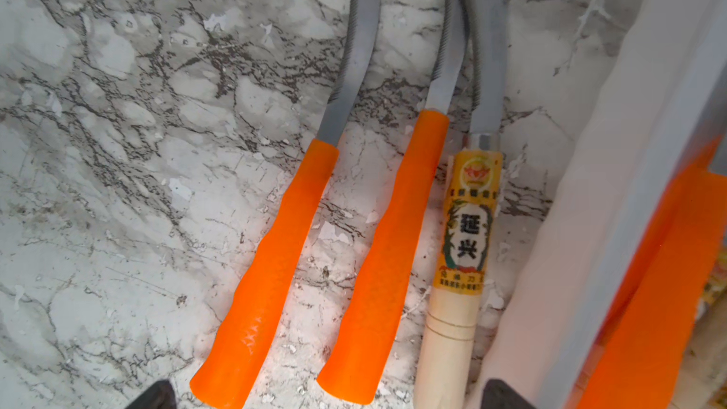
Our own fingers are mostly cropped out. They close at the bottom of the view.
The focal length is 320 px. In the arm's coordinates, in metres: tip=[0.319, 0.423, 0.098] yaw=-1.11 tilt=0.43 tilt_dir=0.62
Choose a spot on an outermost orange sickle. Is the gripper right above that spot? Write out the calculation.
Outermost orange sickle: at (266, 272)
Where the gripper would land: (331, 308)
Error right in the picture ~ -0.034 m
Error up in the picture ~ 0.022 m
Picture right, in the arm's axes = (cos(yaw), sin(yaw)) = (cos(-1.11), sin(-1.11)) = (0.445, -0.896)
Picture up, in the arm's axes = (-sin(yaw), cos(yaw)) = (0.896, 0.445)
Move = error right * picture right + error up * picture up = -0.034 * (0.445, -0.896) + 0.022 * (0.896, 0.445) = (0.005, 0.040) m
Target = tip + move = (0.319, 0.423) + (0.005, 0.040) = (0.324, 0.463) m
Length of the move = sqrt(0.005**2 + 0.040**2) = 0.040 m
Lined up (within 0.02 m)? 0.040 >= 0.02, so no
